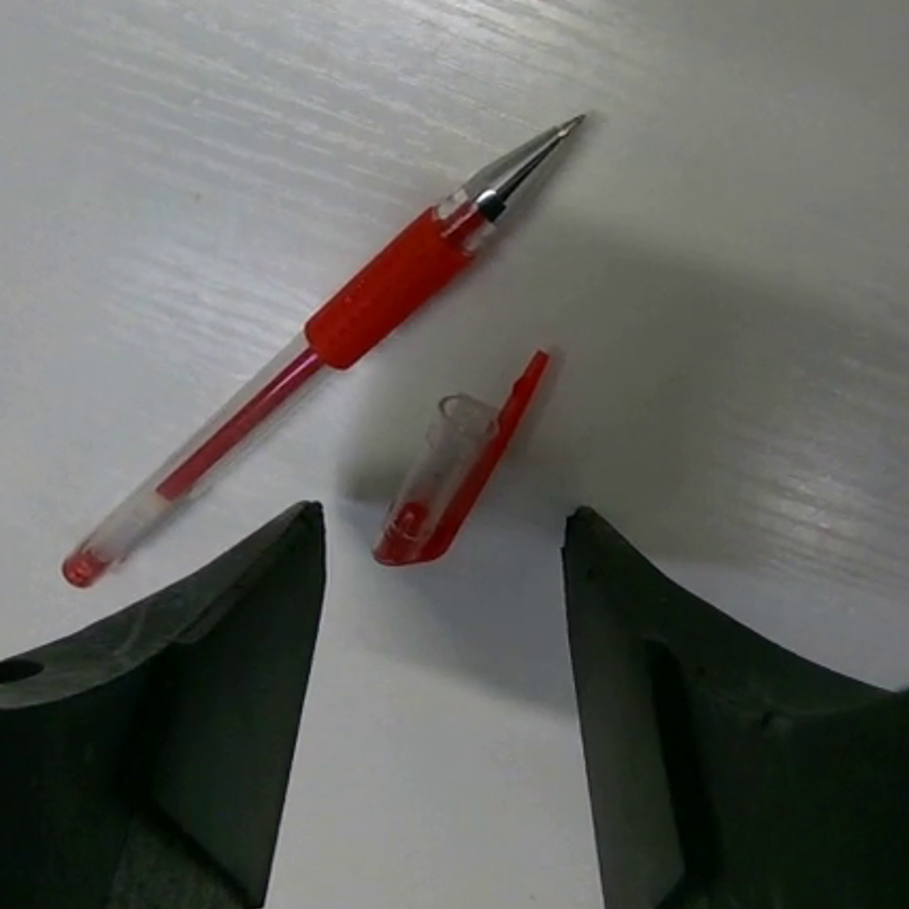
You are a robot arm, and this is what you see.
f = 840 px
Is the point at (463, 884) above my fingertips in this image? No.
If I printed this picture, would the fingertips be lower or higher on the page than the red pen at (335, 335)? Lower.
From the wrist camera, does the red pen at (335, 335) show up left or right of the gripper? Left.
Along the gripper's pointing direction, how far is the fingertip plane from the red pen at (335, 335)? Roughly 15 mm.
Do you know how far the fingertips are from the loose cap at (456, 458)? Roughly 13 mm.
